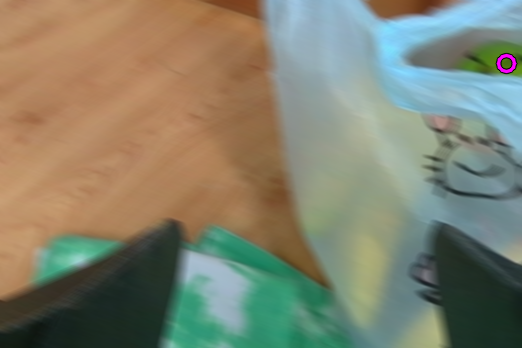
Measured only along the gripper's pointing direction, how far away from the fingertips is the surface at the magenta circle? ~0.210 m
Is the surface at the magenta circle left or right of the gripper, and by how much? 0.146 m to the right
